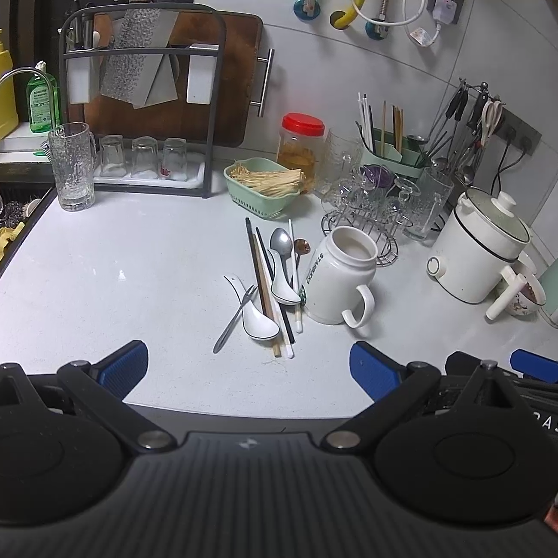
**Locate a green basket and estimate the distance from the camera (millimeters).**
263,184, 601 mm

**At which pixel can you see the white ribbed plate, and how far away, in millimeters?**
not in the image

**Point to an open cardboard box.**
open cardboard box not found

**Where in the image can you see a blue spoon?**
no blue spoon visible

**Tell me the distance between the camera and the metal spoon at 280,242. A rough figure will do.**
~547 mm

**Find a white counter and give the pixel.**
121,279

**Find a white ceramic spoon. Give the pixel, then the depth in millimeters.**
259,322, 434 mm

